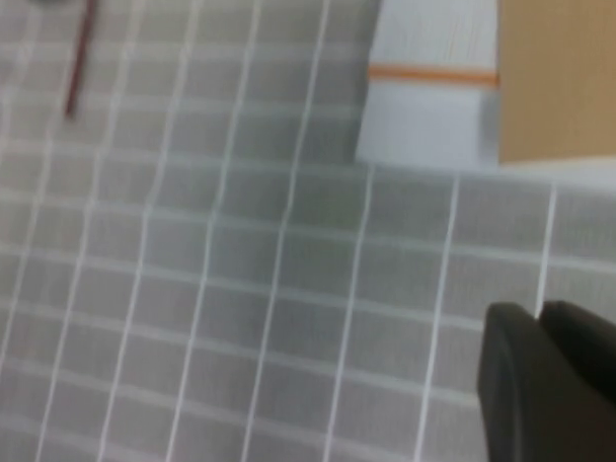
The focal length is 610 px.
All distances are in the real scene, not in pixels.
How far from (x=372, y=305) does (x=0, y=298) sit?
0.261 m

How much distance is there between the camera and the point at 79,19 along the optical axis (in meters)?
0.439

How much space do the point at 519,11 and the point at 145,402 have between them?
296 millimetres

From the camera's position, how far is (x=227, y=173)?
14.78 inches

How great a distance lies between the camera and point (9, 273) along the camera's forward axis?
42.0cm

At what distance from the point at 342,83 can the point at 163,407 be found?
8.66 inches

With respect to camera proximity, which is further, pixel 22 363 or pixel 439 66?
pixel 22 363

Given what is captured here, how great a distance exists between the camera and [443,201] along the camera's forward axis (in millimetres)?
330

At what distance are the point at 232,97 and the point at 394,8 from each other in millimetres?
117

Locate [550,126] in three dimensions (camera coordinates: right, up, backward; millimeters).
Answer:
(107, 46, -275)

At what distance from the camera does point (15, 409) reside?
0.400 m

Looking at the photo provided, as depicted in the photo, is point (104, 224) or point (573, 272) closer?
point (573, 272)

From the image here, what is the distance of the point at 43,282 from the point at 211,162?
143mm

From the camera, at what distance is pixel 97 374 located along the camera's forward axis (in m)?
0.383

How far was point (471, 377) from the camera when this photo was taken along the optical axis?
309 mm

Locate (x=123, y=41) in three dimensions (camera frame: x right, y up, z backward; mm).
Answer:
(-127, 131, -421)

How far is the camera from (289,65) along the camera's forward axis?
37.5cm

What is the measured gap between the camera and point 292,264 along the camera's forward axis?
35.2 cm

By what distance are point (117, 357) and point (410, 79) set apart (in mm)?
241

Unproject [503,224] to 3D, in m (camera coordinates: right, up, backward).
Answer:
(0.100, 0.003, -0.318)
